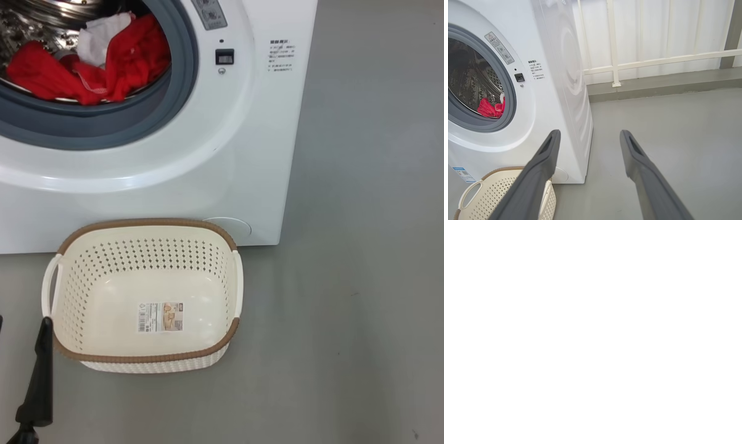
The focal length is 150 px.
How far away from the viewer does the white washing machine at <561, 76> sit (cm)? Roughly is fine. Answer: The distance from the camera to the white washing machine at <561, 76> is 41 cm.
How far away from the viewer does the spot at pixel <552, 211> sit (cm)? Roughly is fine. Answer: The distance from the camera to the spot at pixel <552, 211> is 48 cm.
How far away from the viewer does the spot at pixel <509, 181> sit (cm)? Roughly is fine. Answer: The distance from the camera to the spot at pixel <509, 181> is 55 cm.
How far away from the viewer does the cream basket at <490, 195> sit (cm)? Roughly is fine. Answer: The distance from the camera to the cream basket at <490, 195> is 52 cm.
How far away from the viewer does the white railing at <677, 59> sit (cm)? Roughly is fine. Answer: The distance from the camera to the white railing at <677, 59> is 111 cm.
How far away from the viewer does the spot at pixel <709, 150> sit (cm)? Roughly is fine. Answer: The distance from the camera to the spot at pixel <709, 150> is 63 cm.
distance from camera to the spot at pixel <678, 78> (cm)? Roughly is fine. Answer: Relative to the camera, the spot at pixel <678, 78> sits at a depth of 115 cm.
